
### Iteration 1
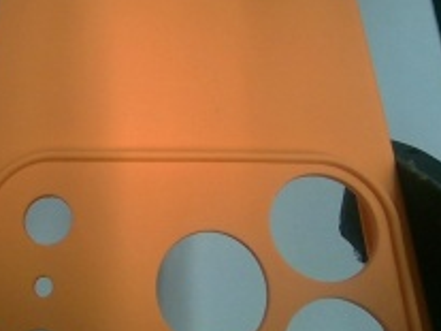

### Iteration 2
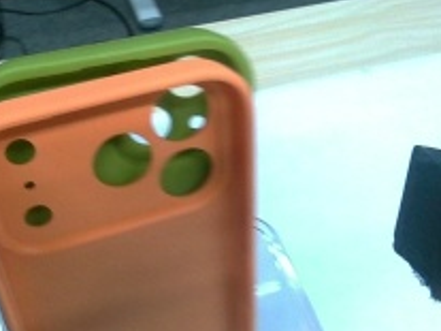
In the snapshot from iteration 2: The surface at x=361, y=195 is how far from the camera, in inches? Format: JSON {"estimate_in": 10.9}
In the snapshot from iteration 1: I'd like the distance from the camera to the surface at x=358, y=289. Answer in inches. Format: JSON {"estimate_in": 2.9}
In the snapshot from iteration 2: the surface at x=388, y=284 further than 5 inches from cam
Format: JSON {"estimate": true}
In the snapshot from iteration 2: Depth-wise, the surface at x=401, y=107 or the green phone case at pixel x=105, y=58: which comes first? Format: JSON {"estimate": "green phone case at pixel x=105, y=58"}
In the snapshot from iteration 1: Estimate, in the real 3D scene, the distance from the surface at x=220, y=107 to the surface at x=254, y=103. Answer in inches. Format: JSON {"estimate_in": 0.2}
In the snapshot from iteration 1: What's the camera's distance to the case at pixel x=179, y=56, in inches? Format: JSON {"estimate_in": 3.1}
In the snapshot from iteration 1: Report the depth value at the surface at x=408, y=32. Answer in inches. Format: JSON {"estimate_in": 8.5}
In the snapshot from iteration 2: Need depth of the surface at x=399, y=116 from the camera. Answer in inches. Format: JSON {"estimate_in": 12.5}
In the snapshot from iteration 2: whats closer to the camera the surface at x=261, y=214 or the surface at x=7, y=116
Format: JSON {"estimate": "surface at x=7, y=116"}
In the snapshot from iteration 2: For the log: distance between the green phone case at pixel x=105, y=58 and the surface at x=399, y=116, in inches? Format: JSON {"estimate_in": 9.8}
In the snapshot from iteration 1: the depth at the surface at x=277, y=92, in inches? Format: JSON {"estimate_in": 3.2}
